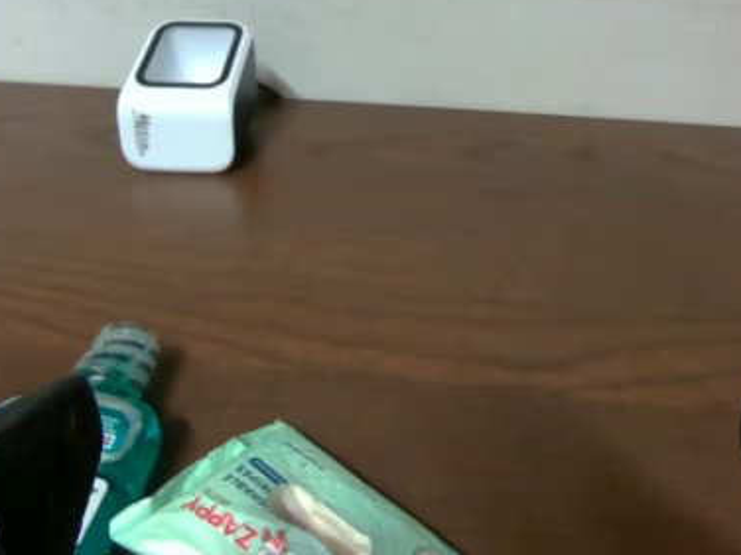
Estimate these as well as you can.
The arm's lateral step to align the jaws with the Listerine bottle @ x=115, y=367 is 5.2 in to the left.
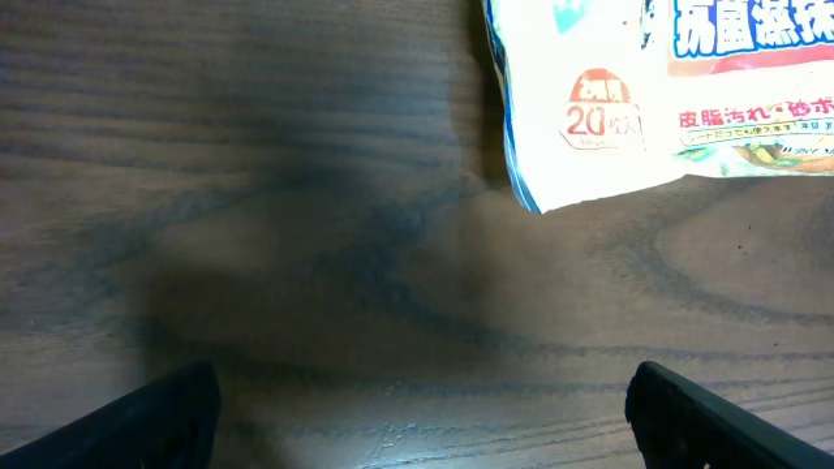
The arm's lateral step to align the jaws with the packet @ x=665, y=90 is 3.6 in to the right.
